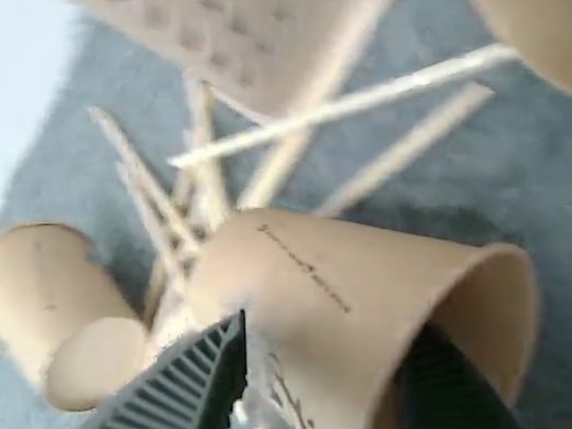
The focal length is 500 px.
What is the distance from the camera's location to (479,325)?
14.2 centimetres

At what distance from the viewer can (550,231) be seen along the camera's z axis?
0.145 metres

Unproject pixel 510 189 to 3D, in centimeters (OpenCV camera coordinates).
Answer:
(6.8, -0.7, 15.3)

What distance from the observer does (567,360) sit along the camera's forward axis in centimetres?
13.7

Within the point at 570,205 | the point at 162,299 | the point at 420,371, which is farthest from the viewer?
the point at 162,299

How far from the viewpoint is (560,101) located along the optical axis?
15.1cm

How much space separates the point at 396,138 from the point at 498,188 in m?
0.038

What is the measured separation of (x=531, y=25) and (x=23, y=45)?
0.368m

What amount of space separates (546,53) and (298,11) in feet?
0.313

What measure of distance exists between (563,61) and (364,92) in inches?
2.55

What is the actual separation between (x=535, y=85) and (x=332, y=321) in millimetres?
102

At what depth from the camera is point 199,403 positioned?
9.1cm

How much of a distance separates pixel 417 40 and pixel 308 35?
0.146ft

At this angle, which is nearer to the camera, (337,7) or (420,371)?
(420,371)

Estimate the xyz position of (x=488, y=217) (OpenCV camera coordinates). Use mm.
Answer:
(62, 1, 154)

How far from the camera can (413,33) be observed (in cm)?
17.9

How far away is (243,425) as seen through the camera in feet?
0.594

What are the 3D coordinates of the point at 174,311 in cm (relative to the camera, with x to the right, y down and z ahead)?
(-4.9, 4.3, 21.9)

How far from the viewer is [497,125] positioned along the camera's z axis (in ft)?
0.519

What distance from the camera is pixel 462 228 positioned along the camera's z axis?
15.8 centimetres

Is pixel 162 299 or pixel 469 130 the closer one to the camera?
pixel 469 130

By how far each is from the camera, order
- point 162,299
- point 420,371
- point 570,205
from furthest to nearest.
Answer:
point 162,299 → point 570,205 → point 420,371

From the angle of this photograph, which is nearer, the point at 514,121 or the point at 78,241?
the point at 514,121
